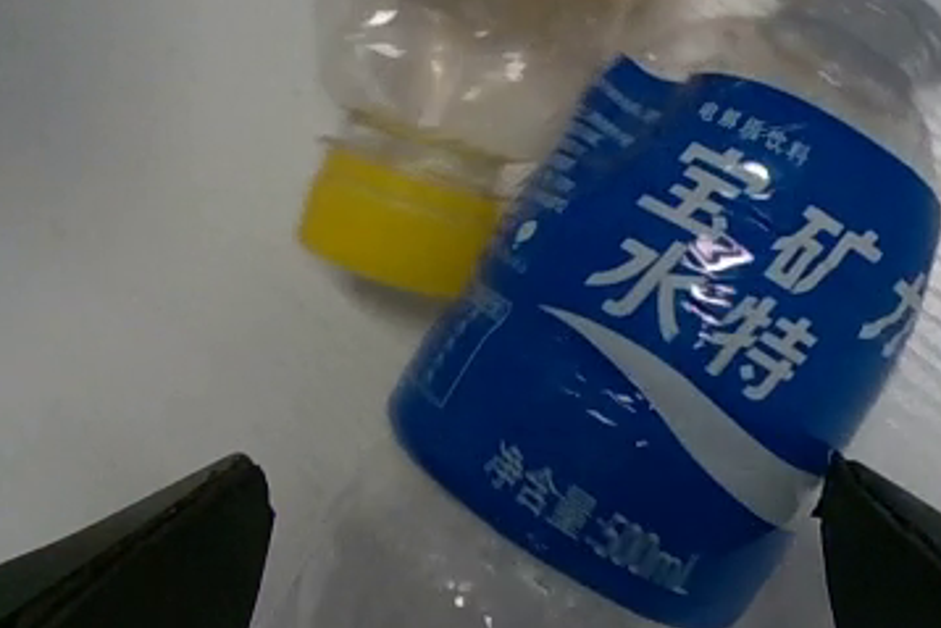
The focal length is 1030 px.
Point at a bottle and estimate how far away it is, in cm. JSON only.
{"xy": [629, 405], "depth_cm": 12.8}
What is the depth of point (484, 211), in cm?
17.0
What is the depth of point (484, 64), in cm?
16.6
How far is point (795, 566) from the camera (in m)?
0.187
